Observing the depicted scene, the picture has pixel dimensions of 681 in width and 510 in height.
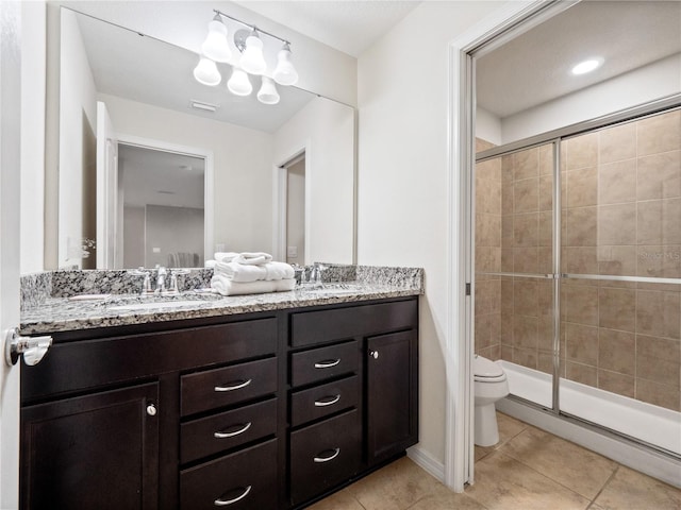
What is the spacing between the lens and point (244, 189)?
5.78 ft

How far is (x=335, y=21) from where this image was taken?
5.73ft

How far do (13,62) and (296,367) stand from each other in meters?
1.08

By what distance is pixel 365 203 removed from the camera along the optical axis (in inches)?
78.1

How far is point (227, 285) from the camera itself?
1.34 metres

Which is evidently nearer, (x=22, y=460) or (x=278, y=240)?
(x=22, y=460)

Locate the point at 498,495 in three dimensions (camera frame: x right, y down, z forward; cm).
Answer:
(70, 106, 139)

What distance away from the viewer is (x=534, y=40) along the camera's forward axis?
6.04ft

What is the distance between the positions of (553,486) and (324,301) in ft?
4.51

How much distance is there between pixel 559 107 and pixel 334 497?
118 inches

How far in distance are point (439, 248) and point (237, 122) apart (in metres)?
1.26

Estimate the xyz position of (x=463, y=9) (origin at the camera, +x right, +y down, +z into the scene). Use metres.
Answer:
(0.55, -1.11, 1.42)

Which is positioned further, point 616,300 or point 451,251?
point 616,300

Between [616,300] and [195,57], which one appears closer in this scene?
[195,57]

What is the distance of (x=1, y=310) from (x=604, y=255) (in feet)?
9.58

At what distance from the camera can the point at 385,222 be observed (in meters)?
1.83

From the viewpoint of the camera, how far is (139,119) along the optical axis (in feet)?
4.79

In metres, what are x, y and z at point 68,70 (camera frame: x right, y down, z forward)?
(-1.09, -0.74, 1.27)

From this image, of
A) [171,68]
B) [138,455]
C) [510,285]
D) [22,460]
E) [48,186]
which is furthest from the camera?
[510,285]

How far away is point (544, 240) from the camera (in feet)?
8.05

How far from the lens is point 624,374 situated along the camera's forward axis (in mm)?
2152

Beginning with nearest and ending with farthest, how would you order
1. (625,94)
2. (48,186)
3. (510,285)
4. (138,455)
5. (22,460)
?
(22,460)
(138,455)
(48,186)
(625,94)
(510,285)

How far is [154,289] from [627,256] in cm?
283
